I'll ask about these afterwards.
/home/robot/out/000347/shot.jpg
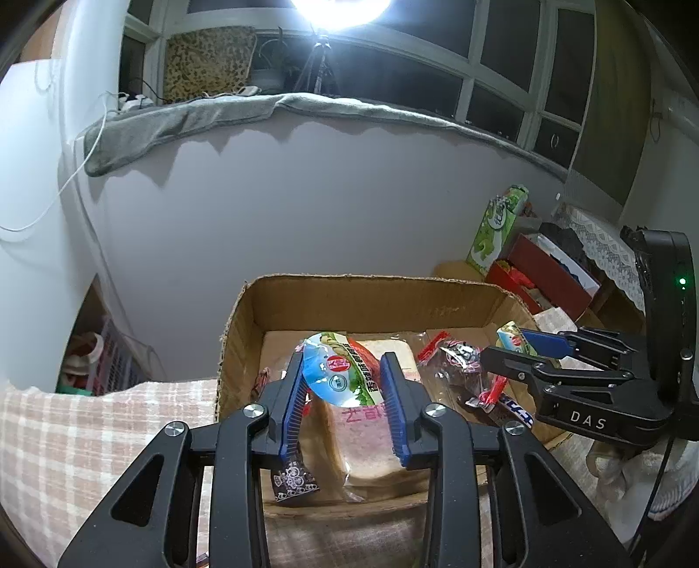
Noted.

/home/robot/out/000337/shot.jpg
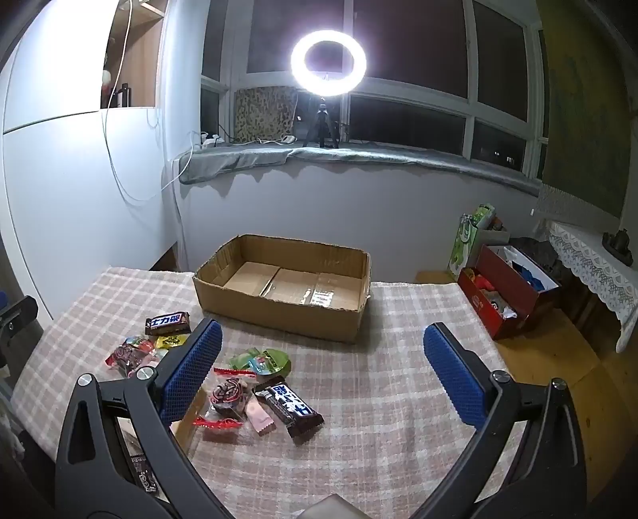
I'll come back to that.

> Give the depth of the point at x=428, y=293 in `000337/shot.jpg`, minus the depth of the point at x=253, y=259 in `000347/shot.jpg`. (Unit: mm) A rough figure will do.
-168 mm
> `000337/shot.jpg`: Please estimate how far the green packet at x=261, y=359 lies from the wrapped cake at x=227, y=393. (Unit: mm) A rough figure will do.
about 66 mm
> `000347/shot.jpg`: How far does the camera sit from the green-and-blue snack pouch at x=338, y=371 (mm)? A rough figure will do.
about 106 mm
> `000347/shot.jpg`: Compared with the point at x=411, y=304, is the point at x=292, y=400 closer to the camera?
yes
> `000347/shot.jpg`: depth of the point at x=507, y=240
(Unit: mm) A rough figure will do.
about 708 mm
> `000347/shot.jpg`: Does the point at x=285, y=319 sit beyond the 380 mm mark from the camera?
no
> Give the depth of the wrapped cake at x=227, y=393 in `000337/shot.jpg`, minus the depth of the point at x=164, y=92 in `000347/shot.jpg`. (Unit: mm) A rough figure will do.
-435 mm
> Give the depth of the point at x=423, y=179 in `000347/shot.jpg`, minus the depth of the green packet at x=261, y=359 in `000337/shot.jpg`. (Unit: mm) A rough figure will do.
333 mm
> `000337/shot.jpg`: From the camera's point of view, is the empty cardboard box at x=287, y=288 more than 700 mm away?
no
